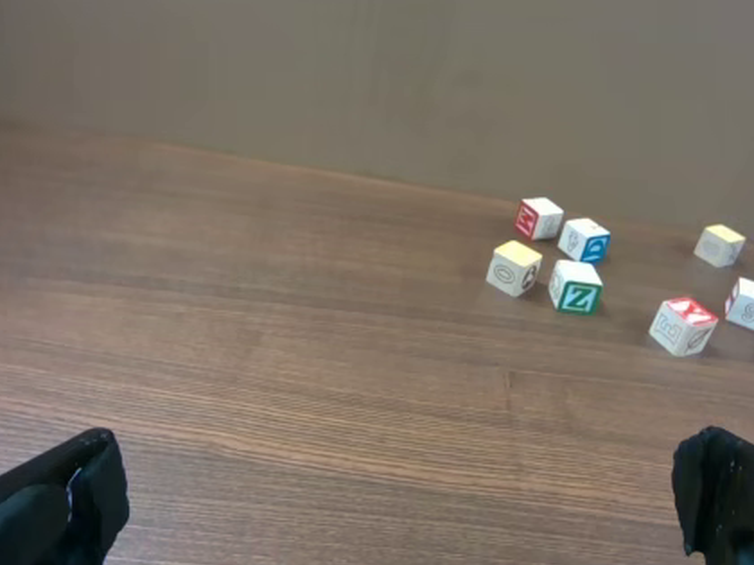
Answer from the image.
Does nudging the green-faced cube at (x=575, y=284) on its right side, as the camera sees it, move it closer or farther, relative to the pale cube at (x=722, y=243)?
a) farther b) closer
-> a) farther
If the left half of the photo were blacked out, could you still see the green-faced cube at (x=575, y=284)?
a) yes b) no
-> a) yes
